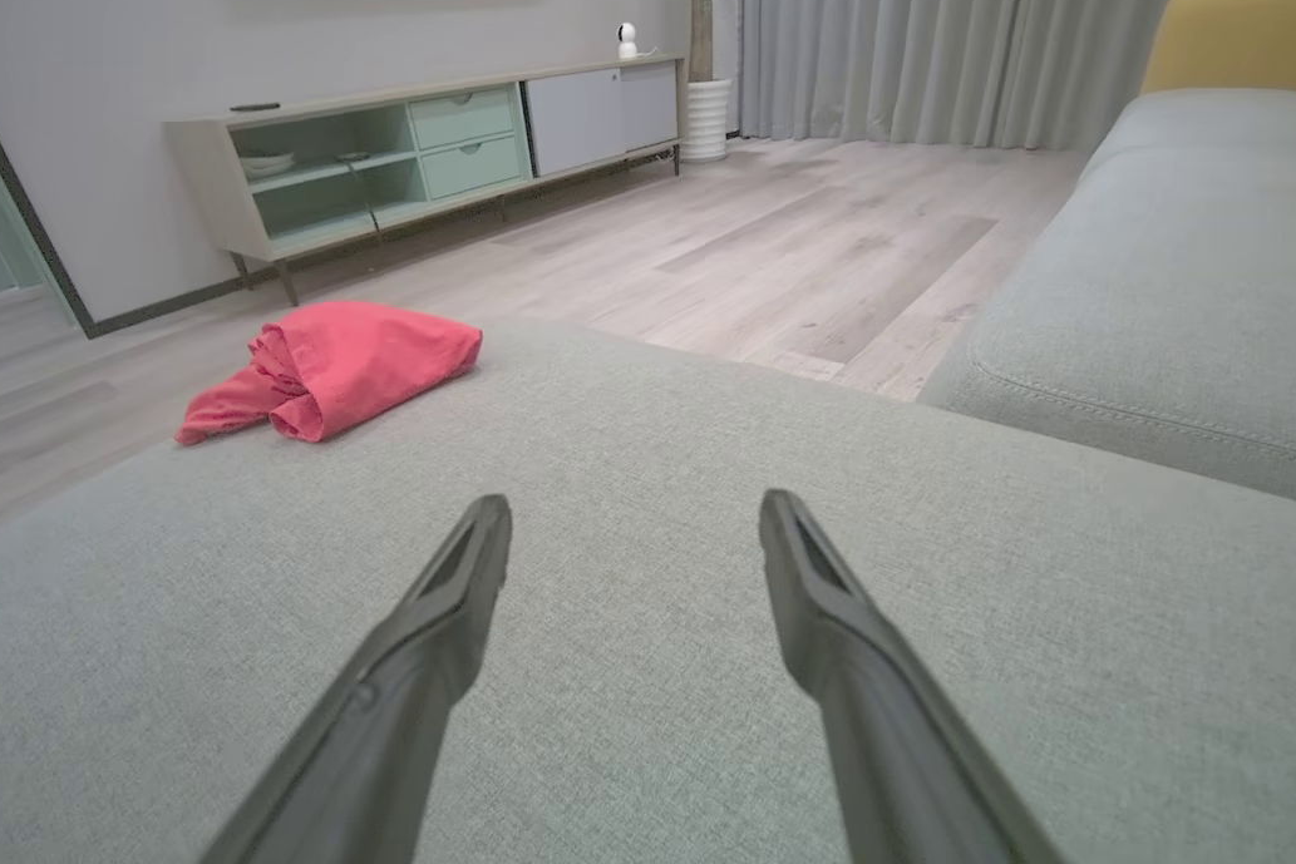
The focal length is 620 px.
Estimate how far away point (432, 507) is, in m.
0.32
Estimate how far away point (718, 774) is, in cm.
19.2
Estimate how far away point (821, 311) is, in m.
1.46
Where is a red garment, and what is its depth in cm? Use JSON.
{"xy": [349, 358], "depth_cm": 41.7}
